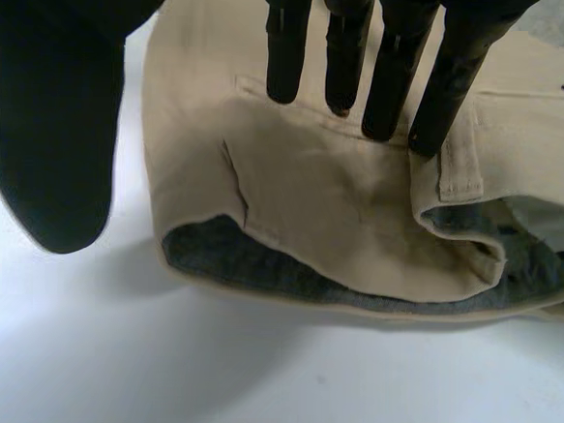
point (x=208, y=328) depth (from camera) - 0.188 metres
point (x=507, y=365) distance from viewpoint - 0.177 metres
3D dist point (x=173, y=364) to point (x=208, y=328) - 0.023 metres
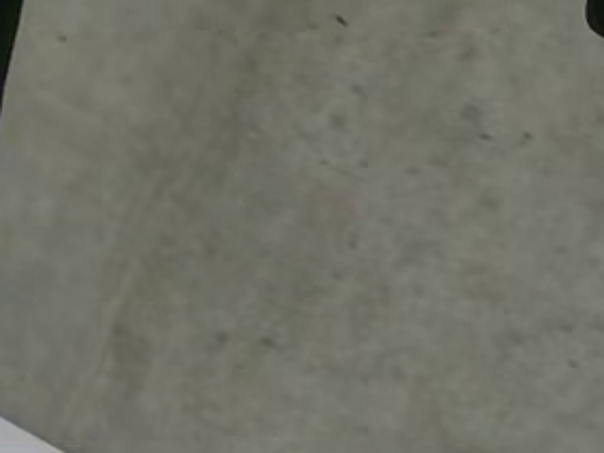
point (x=583, y=190) depth (from camera) - 0.627 metres
point (x=602, y=198) distance from viewpoint - 0.623 metres
3D dist point (x=217, y=52) to point (x=305, y=243) - 0.171 metres
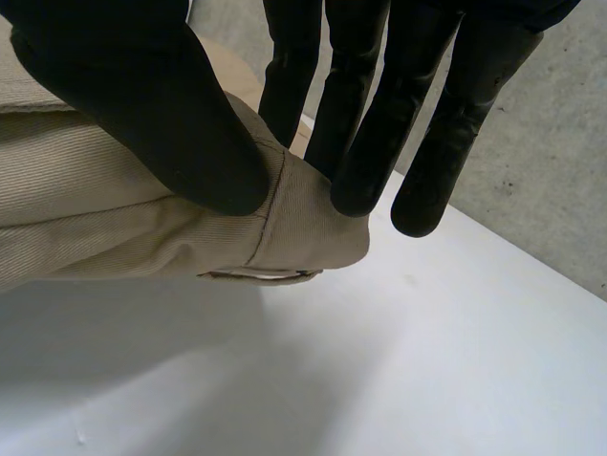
point (x=502, y=416) depth (from camera) - 0.239 metres
point (x=398, y=313) distance from viewpoint - 0.290 metres
3D dist point (x=502, y=416) to point (x=323, y=444) - 0.134 metres
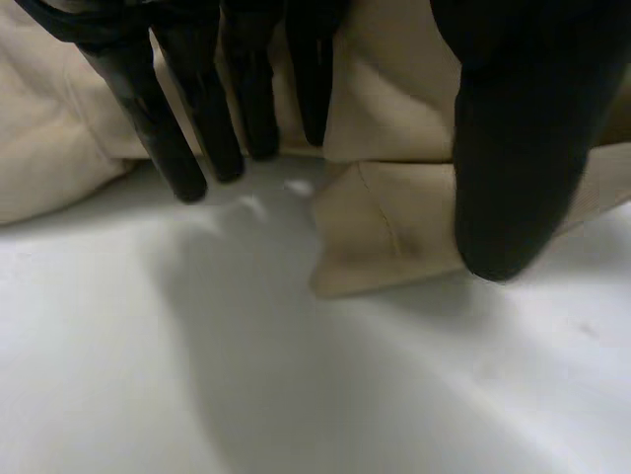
point (x=482, y=355) depth (from camera) - 0.238 metres
point (x=458, y=412) distance from viewpoint - 0.219 metres
3D dist point (x=417, y=404) to point (x=394, y=352) - 0.033 metres
